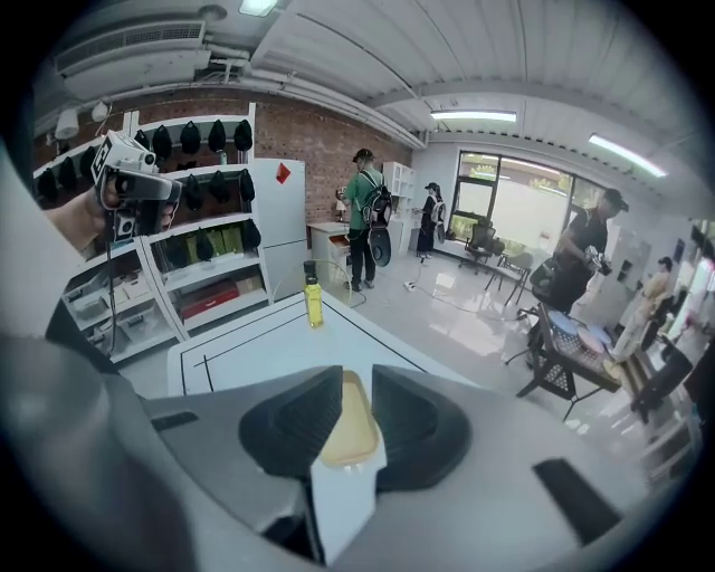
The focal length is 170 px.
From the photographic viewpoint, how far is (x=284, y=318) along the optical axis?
1.750 feet

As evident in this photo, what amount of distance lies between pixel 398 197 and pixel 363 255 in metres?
2.304

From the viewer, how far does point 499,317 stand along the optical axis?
1795 millimetres

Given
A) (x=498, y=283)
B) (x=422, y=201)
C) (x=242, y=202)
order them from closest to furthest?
1. (x=242, y=202)
2. (x=498, y=283)
3. (x=422, y=201)

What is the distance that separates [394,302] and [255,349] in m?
1.823

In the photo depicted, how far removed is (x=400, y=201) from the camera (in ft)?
11.833

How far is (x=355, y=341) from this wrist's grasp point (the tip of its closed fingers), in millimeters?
377

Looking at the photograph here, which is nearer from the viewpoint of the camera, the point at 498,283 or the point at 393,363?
the point at 393,363

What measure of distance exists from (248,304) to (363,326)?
158.6 centimetres

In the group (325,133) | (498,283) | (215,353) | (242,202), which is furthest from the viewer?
(498,283)

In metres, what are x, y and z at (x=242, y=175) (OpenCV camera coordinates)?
(-0.919, -0.884, 1.089)

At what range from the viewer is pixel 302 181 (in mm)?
1543

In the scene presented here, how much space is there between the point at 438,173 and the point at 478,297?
3.004m

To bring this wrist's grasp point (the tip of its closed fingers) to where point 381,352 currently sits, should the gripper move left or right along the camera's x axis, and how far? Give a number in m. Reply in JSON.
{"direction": "right", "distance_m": 0.077}

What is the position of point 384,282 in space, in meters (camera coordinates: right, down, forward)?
(0.436, -0.030, 2.497)

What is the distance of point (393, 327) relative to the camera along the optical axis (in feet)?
5.501

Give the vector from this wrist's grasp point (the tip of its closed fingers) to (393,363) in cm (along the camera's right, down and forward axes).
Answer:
(10.4, 14.9, 29.4)

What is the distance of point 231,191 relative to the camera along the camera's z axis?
150.2 cm

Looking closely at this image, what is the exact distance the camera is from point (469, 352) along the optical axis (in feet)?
4.482

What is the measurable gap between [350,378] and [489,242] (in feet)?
13.390

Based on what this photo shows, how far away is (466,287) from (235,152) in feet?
11.994

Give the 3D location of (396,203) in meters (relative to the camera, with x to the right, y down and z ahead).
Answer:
(0.913, -1.819, 3.560)

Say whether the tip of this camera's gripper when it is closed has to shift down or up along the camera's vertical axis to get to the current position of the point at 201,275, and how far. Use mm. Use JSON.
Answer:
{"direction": "up", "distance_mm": 131}

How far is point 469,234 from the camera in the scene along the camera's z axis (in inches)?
140.34

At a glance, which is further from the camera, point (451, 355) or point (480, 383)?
point (451, 355)

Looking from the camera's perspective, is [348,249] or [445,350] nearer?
[445,350]

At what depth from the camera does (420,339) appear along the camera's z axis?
1.543 metres
